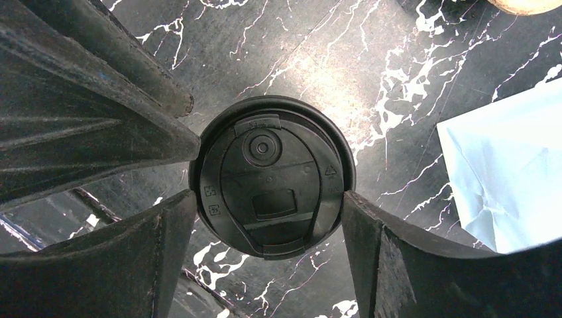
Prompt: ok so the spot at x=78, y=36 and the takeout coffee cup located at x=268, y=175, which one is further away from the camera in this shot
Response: takeout coffee cup located at x=268, y=175

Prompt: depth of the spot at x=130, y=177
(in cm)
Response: 26.5

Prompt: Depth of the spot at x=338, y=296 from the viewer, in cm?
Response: 29.7

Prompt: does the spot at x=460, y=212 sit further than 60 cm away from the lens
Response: No

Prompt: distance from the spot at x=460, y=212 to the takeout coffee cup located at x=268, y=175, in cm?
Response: 22.9

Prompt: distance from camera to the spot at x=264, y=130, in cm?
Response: 13.4

